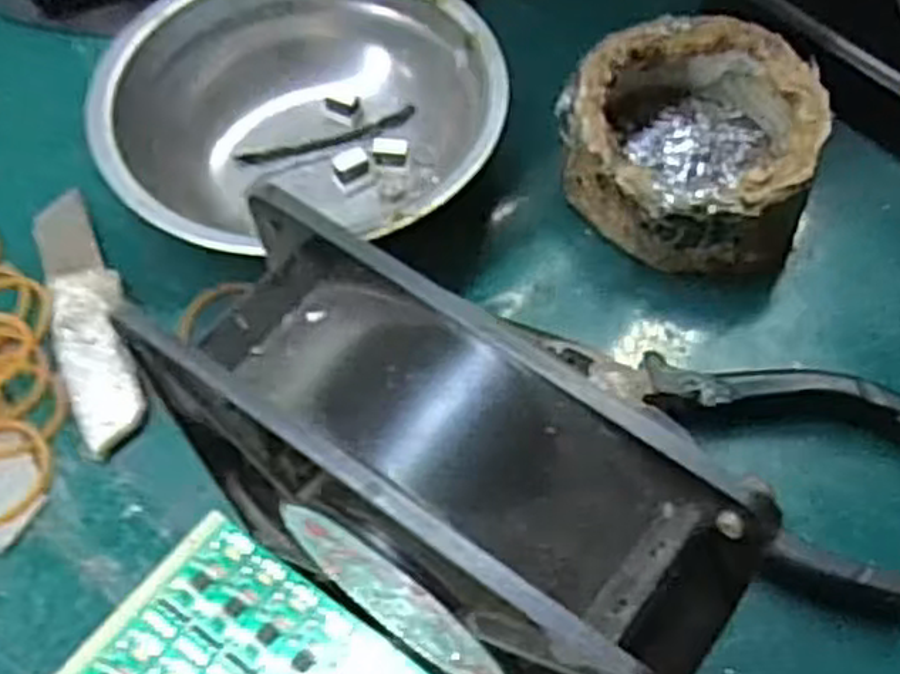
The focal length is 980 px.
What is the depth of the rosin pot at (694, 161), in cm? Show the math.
Edge pixels: (561, 131), (831, 131)
True size ≈ 9.2 cm
Apparent size = 831 - 561 = 270 px
Distance from the camera = focal length × true size / apparent size = 980 × 9.2 / 270 = 33.4 cm
